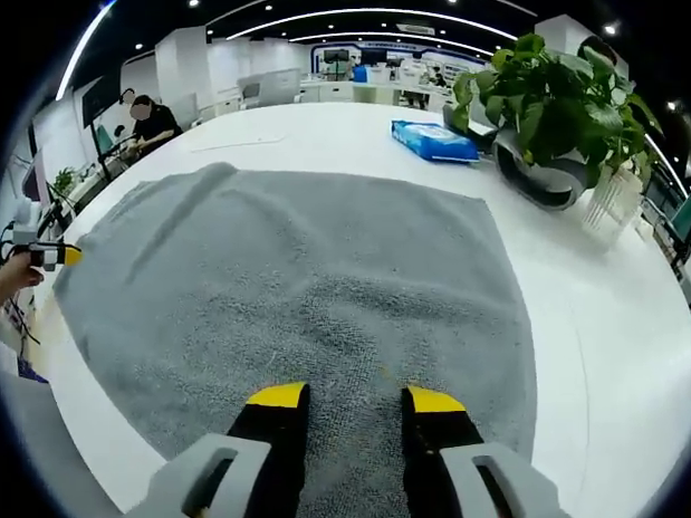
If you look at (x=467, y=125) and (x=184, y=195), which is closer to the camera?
(x=184, y=195)

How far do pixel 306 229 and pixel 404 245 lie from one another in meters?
0.08

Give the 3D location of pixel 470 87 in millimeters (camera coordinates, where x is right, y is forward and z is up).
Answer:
(232, 311, 332)

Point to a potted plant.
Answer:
(547,108)

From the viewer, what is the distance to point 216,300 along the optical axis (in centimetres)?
15.2

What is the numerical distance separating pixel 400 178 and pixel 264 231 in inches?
7.43

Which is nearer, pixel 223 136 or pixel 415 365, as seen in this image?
pixel 415 365

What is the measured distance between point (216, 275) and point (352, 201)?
0.15m

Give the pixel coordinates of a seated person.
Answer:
(150,120)

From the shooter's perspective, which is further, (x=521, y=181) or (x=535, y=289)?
(x=521, y=181)

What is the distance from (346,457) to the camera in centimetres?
8.3

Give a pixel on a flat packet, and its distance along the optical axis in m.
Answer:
(434,140), 0.327 m

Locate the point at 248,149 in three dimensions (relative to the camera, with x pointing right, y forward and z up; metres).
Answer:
(-0.196, 0.411, 0.225)

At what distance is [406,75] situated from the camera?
219.0 cm

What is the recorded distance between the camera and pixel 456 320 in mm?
139

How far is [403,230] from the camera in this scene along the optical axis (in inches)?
8.02

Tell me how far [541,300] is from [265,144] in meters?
0.51

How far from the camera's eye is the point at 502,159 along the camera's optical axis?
0.29m

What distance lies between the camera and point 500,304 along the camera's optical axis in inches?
5.63

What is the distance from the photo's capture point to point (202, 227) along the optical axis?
0.21 meters
